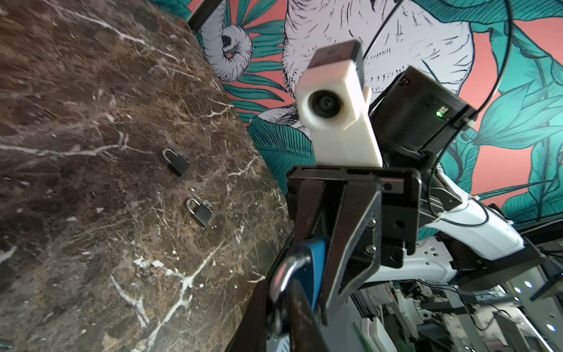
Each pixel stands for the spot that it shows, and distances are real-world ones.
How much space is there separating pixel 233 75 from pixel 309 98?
70.1cm

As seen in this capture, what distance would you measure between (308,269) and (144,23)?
64.0 cm

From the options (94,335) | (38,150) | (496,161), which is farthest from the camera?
(496,161)

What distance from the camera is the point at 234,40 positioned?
0.699 m

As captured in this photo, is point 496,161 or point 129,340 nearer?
point 129,340

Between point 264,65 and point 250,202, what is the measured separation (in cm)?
43.4

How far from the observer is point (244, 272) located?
0.417 m

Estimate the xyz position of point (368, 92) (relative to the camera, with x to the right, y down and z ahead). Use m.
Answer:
(0.057, -0.052, 0.139)

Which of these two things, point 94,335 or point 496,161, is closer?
point 94,335

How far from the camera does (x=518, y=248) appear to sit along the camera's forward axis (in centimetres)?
30.8

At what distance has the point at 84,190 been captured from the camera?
10.10 inches

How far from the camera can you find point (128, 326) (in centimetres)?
23.9

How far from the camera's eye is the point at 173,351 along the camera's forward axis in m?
0.265

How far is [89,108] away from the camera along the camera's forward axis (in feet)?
0.988

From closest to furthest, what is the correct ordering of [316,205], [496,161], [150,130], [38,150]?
[316,205] < [38,150] < [150,130] < [496,161]

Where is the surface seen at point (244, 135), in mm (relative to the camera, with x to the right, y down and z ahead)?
(-116, -118, 648)

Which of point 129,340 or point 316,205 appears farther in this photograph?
point 129,340

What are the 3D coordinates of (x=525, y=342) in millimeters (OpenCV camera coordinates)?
(504, 322, 455)

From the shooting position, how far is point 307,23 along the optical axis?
0.612m

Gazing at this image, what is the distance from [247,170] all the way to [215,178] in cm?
13.0

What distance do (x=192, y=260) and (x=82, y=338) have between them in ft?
0.469

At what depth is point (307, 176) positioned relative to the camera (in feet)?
0.547

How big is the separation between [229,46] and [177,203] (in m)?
0.583
